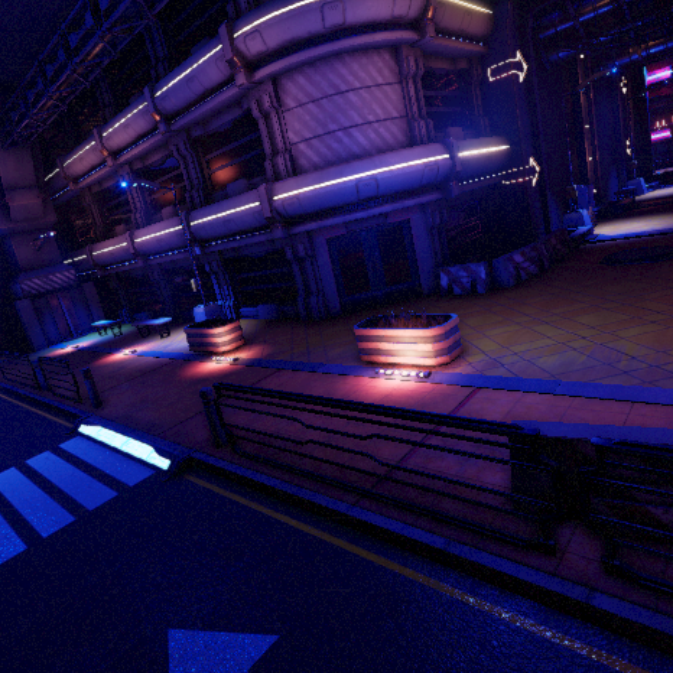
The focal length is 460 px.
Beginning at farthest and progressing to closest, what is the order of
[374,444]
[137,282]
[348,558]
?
[137,282] > [374,444] > [348,558]

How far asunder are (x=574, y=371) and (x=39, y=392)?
49.6ft

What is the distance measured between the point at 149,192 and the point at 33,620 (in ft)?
63.3

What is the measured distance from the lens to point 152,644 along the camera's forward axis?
4.47m

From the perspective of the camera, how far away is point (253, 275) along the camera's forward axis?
58.7 ft

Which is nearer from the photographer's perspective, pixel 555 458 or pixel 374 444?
pixel 555 458

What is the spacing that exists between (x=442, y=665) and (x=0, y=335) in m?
29.3

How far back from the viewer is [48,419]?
12069 millimetres

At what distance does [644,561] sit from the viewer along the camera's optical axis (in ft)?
13.8

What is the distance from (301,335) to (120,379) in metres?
5.74

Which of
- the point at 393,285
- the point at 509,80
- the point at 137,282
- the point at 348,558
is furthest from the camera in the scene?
the point at 137,282

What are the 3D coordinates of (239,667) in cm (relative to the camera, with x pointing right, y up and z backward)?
(-87, -289, -408)

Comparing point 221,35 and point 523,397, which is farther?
point 221,35

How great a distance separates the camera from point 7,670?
446 cm

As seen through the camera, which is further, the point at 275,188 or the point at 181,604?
the point at 275,188

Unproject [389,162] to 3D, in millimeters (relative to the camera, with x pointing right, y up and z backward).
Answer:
(1466, 5048, -13358)

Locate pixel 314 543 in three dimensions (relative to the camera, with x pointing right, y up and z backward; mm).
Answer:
(-285, -2393, -5437)

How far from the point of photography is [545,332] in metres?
10.0

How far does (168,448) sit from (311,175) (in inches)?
351

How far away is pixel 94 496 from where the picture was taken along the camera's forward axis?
7.51 m

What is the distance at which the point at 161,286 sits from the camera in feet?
73.0

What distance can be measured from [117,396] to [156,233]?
9445mm

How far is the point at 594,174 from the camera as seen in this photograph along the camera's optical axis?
26.2m
